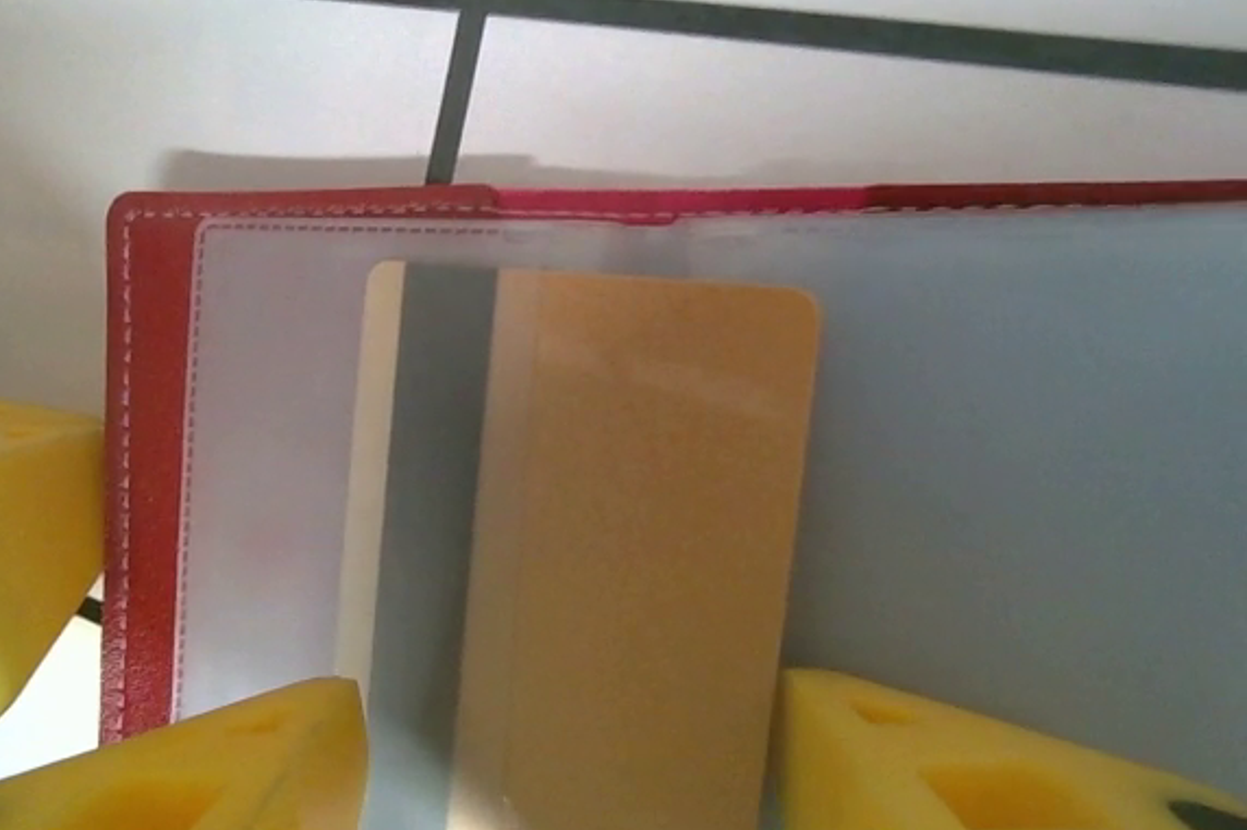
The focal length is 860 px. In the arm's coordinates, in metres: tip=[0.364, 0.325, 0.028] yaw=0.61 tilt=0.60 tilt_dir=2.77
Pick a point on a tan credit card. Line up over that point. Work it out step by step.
Tan credit card: pixel (637, 567)
Spot straight below the gripper: (572, 714)
Error right in the image ≈ 0.008 m
Error up in the image ≈ 0.016 m
Image right, in the arm's axes = (cos(yaw), sin(yaw)) = (cos(0.61), sin(0.61)) = (0.820, 0.573)
Image up, in the arm's axes = (-sin(yaw), cos(yaw)) = (-0.573, 0.820)
Move = error right × image right + error up × image up = 0.008 × (0.820, 0.573) + 0.016 × (-0.573, 0.820) = (-0.003, 0.018) m
New position = tip + move = (0.364, 0.325) + (-0.003, 0.018) = (0.361, 0.343) m
Length of the move = √((-0.003)² + 0.018²) = 0.018 m
Lined up to begin with (within 0.02 m)? 0.018 < 0.02, so yes
